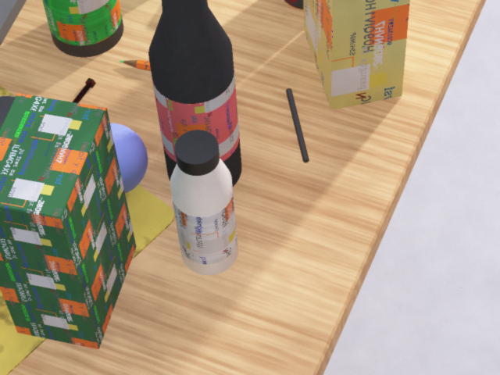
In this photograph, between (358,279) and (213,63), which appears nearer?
(213,63)

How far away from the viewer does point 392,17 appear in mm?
942

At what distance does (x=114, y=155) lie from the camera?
0.84 metres

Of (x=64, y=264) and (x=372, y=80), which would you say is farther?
(x=372, y=80)

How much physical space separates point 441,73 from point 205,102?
252 millimetres

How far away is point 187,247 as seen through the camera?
904 millimetres

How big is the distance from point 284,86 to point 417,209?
692 millimetres

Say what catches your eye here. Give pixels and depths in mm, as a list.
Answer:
- bottle (203,205): 853 mm

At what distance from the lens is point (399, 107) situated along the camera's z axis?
1.01 m

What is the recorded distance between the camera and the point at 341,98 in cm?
100.6

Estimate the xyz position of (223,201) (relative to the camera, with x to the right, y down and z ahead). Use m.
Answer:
(-0.018, 0.010, 0.861)

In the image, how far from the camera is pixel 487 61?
1842 millimetres

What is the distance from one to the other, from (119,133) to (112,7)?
152 millimetres

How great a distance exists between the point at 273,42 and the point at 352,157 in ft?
0.47

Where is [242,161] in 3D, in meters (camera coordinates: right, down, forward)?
(-0.006, -0.021, 0.988)

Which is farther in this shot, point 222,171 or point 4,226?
point 222,171

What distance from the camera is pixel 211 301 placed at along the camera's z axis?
911mm

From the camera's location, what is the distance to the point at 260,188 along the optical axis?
0.97 metres
